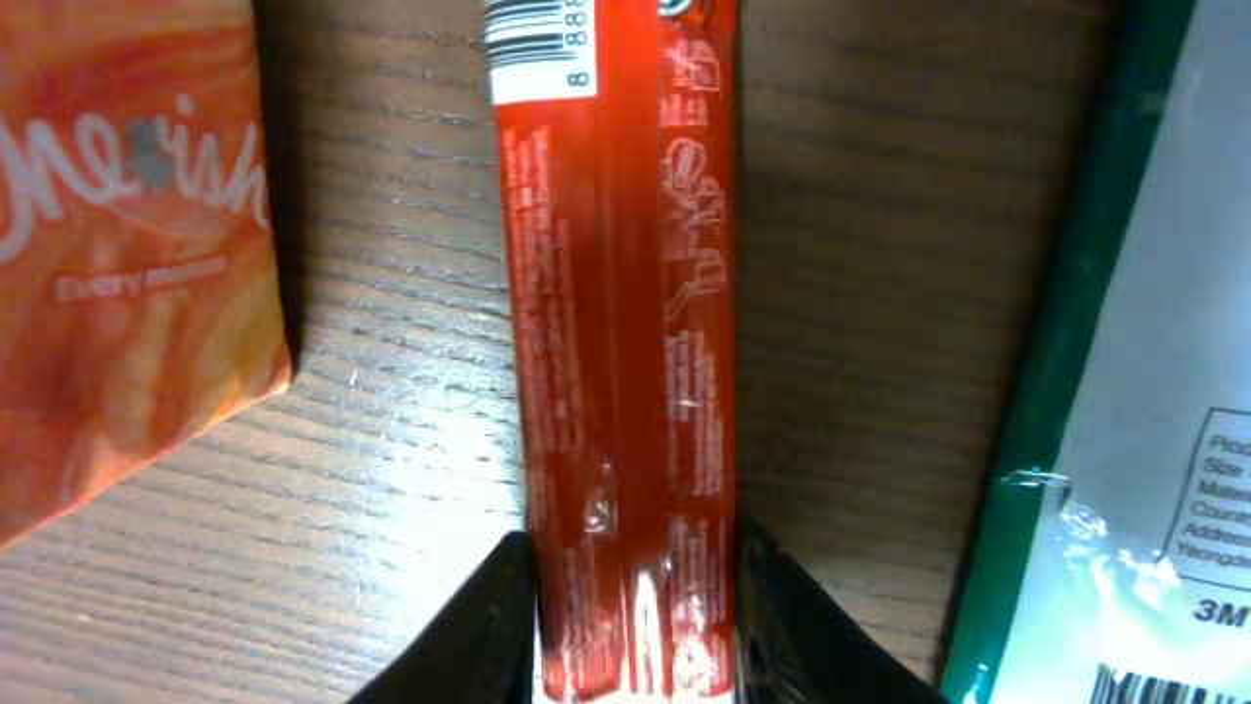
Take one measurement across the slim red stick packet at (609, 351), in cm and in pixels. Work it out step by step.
True size ≈ 2.7 cm
Edge pixels: (517, 352), (734, 351)
Apparent size = √((734 - 517)² + (352 - 351)²) = 217 px
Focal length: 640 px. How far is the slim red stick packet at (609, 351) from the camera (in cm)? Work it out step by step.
Distance from the camera = focal length × true size / apparent size = 640 × 2.7 / 217 = 8.0 cm
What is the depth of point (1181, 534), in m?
0.080
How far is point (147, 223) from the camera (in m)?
0.064
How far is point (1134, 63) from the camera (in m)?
0.073
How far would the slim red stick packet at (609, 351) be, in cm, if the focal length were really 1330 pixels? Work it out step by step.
Distance from the camera = focal length × true size / apparent size = 1330 × 2.7 / 217 = 16.5 cm
